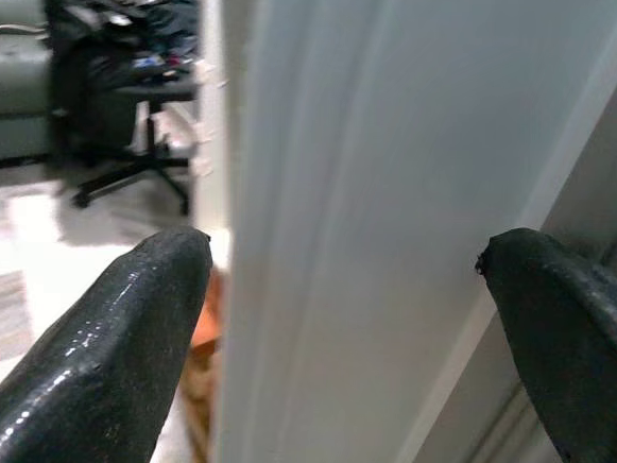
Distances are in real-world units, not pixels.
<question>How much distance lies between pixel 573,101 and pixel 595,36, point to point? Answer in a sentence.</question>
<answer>The estimated distance from pixel 595,36 to pixel 573,101 is 1.2 cm.</answer>
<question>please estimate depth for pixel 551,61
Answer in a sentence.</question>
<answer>The z-distance from the camera to pixel 551,61 is 8.0 cm.</answer>
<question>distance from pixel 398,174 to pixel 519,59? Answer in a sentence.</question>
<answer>As the crow flies, pixel 398,174 to pixel 519,59 is 3.3 cm.</answer>
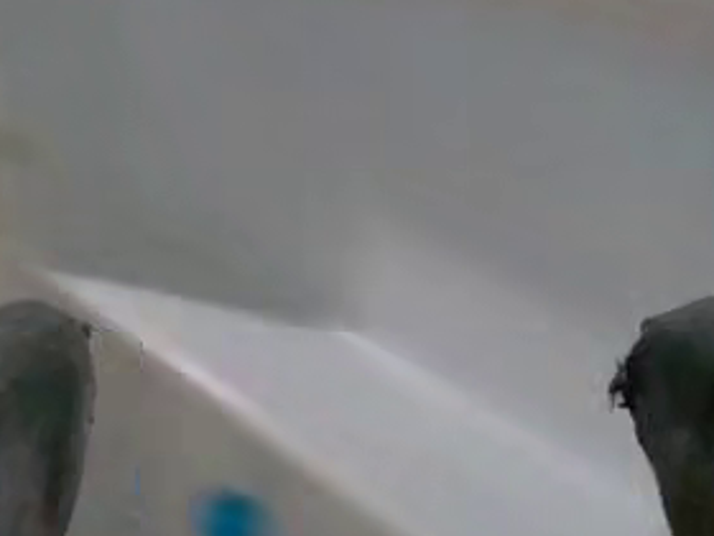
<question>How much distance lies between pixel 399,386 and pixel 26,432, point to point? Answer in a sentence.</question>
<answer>The estimated distance from pixel 26,432 to pixel 399,386 is 32.7 cm.</answer>
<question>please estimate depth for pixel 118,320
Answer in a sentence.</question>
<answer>The z-distance from the camera to pixel 118,320 is 43.3 cm.</answer>
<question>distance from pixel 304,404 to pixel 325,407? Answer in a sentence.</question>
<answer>As the crow flies, pixel 304,404 to pixel 325,407 is 0.8 cm.</answer>
